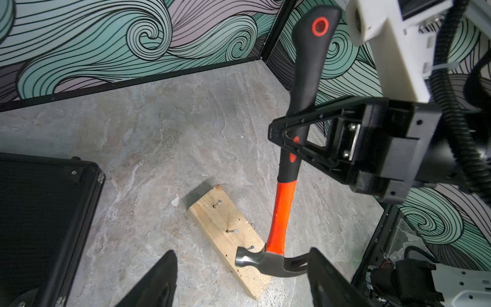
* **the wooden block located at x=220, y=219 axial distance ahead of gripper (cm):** 19.4
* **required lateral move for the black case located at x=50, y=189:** left
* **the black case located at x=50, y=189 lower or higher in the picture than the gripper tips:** higher
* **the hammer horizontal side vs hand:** right
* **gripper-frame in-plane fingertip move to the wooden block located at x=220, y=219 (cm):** left 4.3 and down 17.3
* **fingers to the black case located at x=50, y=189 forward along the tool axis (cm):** 15.1
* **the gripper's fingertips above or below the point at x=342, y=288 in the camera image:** above
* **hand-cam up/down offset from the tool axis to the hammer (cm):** up 11.0
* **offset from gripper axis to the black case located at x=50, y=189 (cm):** left 29.4 and down 7.1
